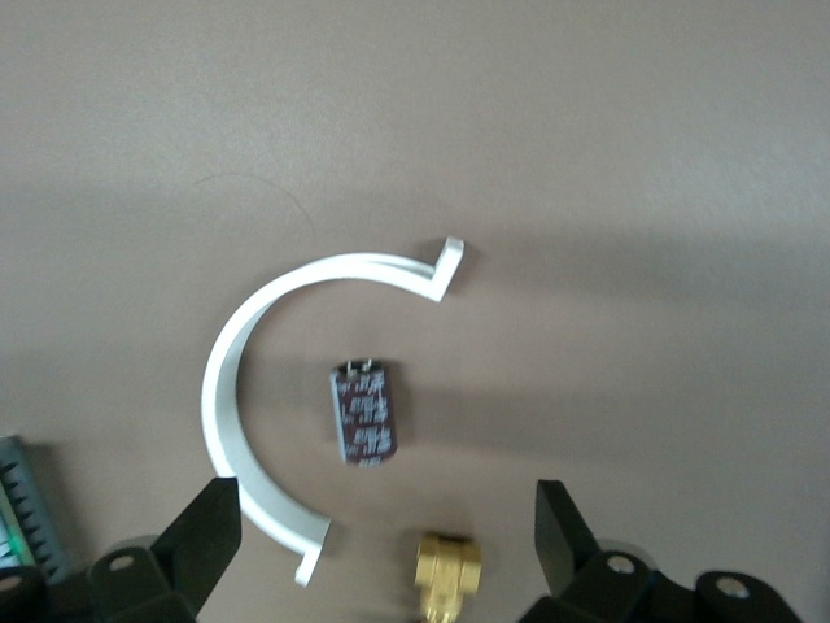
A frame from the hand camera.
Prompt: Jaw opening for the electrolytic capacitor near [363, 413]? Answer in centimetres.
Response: 2.8cm

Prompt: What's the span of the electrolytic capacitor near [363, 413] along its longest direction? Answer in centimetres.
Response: 5.2cm

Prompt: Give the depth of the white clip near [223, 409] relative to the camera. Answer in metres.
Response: 0.261m

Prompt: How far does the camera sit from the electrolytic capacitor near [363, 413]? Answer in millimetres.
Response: 243mm

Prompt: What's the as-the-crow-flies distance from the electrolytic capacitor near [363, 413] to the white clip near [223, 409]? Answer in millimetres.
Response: 77mm

